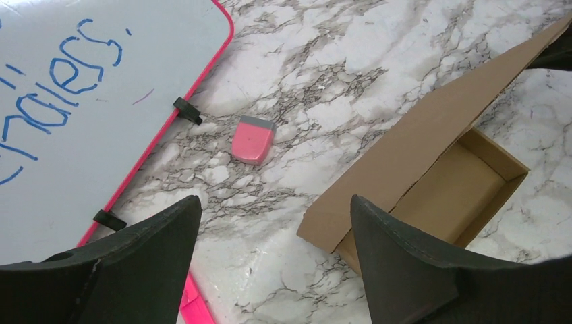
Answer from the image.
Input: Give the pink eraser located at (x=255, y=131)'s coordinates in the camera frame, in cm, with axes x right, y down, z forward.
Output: [-3.9, -3.9, 34.1]
